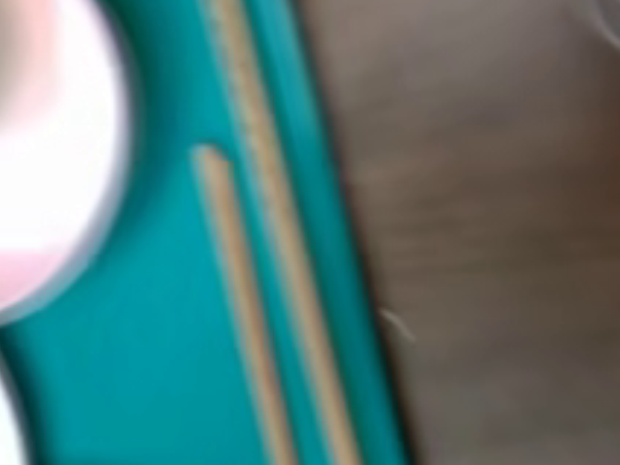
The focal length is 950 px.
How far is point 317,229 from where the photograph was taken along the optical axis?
27.7 cm

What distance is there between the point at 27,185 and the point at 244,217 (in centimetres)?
6.5

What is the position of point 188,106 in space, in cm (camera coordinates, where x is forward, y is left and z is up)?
(28.5, 3.7, 3.7)

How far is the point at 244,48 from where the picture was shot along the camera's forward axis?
10.76 inches

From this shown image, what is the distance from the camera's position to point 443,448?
0.293m

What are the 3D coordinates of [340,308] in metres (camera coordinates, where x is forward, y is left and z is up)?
(0.281, -0.008, -0.022)

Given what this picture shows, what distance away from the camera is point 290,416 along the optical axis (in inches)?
11.65

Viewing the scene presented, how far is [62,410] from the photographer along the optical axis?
31.4cm

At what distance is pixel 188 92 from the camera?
11.18 inches

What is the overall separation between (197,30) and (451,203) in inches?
3.41

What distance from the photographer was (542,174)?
27.3 cm

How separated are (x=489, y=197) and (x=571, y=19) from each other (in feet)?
0.159

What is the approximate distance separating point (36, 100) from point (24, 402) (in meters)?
0.121

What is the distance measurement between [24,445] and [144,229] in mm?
83

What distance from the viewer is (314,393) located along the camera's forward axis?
0.291 meters

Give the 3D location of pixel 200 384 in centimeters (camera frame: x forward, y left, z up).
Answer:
(30.2, 3.5, -4.8)

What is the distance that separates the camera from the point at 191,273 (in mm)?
295

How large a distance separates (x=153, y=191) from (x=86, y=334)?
5.5 centimetres
